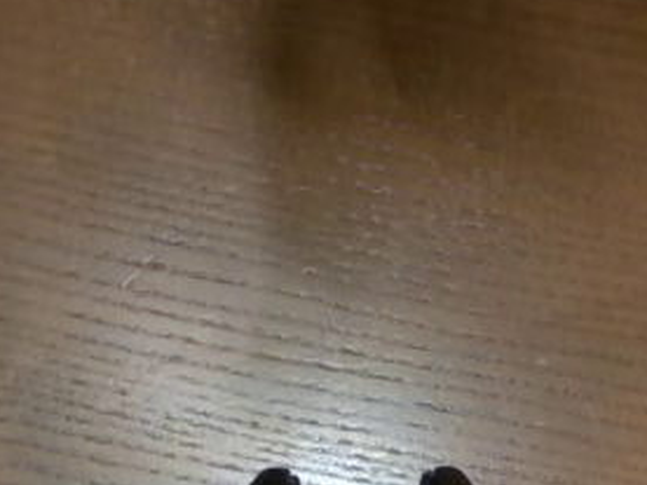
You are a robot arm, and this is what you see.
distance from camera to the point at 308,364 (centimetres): 16.5
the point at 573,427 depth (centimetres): 16.6
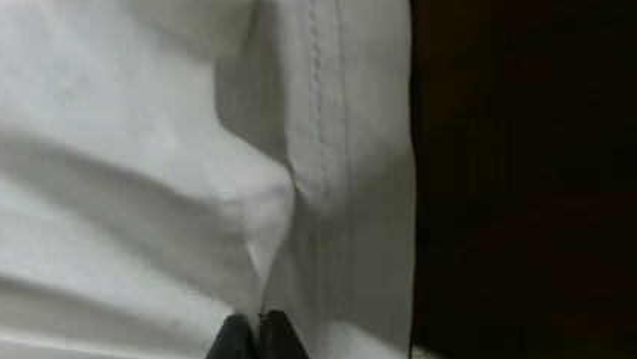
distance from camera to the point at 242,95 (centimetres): 10.5
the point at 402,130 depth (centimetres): 9.5
